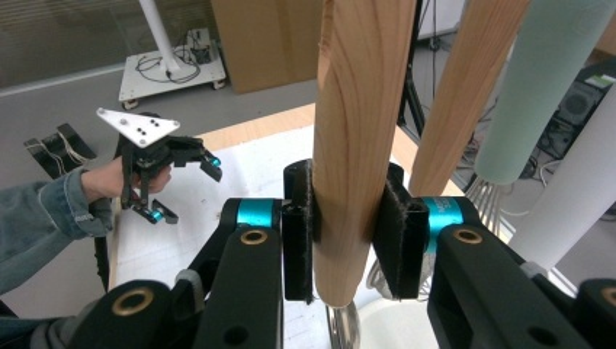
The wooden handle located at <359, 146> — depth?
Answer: 3.0 inches.
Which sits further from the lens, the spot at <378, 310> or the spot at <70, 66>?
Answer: The spot at <70, 66>.
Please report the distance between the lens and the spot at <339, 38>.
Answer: 2.6 inches.
